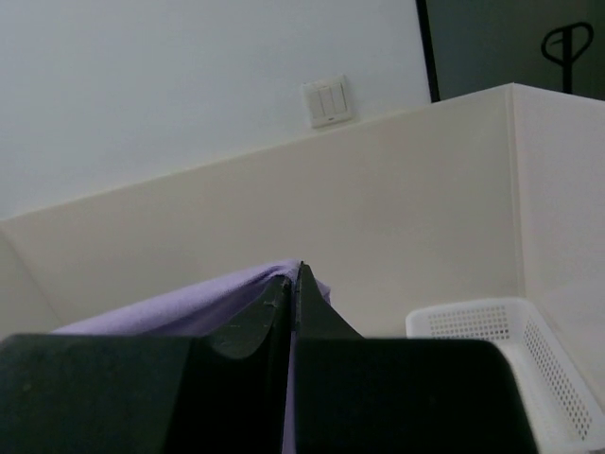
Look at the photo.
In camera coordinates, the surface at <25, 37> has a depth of 75.0 cm.
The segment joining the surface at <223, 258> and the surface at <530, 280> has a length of 67.0 cm.
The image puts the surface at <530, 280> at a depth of 76.3 cm.
